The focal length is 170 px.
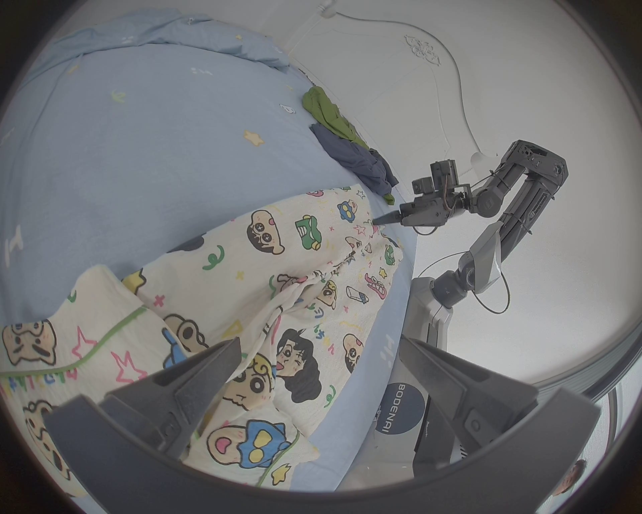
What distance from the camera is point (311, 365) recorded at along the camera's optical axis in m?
0.139

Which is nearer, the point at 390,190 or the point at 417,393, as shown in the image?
the point at 417,393

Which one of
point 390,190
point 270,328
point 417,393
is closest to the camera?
point 270,328

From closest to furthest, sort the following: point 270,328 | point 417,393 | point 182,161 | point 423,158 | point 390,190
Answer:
point 270,328
point 182,161
point 417,393
point 390,190
point 423,158

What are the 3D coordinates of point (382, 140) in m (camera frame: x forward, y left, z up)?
(0.741, -0.306, 0.582)

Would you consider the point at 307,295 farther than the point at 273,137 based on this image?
No

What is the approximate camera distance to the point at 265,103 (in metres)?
0.304

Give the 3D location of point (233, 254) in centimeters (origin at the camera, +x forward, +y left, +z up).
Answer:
(13.6, 7.3, 0.2)

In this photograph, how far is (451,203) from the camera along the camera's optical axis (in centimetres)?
24.1

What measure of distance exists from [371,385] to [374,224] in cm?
28.7

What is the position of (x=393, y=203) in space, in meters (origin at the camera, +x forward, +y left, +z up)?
(0.548, -0.247, 0.182)

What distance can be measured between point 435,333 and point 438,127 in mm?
848

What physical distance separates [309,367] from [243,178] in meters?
0.218

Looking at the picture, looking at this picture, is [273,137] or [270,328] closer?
[270,328]

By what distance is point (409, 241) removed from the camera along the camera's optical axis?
1.879 feet

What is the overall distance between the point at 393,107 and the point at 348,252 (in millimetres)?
866

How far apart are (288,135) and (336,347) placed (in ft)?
1.243

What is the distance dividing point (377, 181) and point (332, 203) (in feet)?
0.882

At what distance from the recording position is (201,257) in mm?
117

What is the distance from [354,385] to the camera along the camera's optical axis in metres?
0.179

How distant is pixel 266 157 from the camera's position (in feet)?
0.774

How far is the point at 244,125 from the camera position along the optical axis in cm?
22.9

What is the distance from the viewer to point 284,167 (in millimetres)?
255
